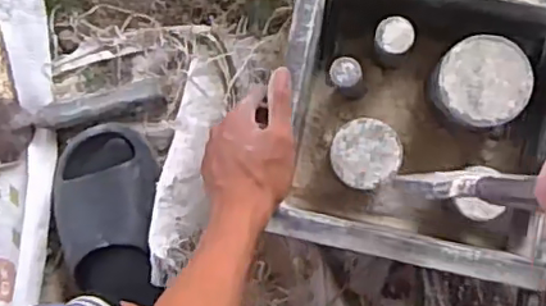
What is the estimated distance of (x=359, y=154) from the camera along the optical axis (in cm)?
58.8

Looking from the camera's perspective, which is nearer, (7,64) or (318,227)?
(318,227)

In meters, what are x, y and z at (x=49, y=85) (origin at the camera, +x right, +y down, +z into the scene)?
(-0.231, -0.070, 0.739)

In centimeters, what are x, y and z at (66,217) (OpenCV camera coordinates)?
(-20.2, 6.2, 70.2)

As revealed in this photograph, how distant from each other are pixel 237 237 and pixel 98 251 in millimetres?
215

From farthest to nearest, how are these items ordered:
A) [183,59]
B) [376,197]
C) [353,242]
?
[183,59]
[376,197]
[353,242]

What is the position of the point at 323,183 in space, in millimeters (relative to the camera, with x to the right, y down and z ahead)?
(47, 29, 666)

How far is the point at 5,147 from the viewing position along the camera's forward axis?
73.5 centimetres

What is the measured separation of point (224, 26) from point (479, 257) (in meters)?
0.33

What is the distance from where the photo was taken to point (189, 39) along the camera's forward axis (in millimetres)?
712

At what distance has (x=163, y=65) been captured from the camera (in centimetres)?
72.7

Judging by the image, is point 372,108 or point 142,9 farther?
point 142,9

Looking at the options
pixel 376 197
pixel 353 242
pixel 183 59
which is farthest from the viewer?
pixel 183 59

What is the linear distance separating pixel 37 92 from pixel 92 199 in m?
0.13

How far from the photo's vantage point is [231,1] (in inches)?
28.54

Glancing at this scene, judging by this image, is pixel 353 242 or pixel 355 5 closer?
pixel 353 242

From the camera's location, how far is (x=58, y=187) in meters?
0.72

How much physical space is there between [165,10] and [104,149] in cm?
15.5

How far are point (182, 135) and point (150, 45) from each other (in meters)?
0.10

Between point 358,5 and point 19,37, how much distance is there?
1.132ft

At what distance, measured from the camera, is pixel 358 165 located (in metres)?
0.59

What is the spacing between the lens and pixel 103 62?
0.74 meters

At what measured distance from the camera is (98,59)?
736mm
